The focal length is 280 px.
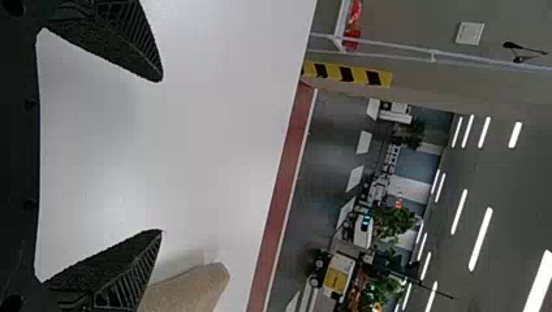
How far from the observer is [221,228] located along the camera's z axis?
1.297ft

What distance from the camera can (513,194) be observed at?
4462 mm

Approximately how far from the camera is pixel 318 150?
3.772 m

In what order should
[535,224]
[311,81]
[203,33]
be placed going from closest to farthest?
[203,33]
[311,81]
[535,224]

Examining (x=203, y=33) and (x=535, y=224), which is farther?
(x=535, y=224)

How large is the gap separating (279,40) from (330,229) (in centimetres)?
594.2

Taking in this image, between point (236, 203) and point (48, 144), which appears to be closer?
point (48, 144)

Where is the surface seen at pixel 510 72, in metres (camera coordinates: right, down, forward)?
(1.327, -0.469, 1.578)

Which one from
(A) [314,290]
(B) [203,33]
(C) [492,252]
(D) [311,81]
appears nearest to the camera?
(B) [203,33]

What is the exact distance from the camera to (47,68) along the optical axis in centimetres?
16.8

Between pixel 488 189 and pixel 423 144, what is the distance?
8185 millimetres

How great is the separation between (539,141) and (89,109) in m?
5.627

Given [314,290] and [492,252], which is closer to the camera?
[492,252]

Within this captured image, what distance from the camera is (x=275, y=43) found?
394 mm

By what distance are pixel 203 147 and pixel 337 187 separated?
549.4cm

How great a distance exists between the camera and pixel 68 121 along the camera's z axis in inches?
7.33

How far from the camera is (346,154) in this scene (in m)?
5.578

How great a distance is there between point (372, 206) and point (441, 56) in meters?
8.016

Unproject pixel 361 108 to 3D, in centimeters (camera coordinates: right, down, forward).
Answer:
(171.8, -93.7, 569.2)

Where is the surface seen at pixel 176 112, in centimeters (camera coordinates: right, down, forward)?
(-9.5, -4.0, 26.7)

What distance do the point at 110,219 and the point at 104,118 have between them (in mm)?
85

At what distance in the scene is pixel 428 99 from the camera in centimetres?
207.0

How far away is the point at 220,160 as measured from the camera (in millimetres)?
351
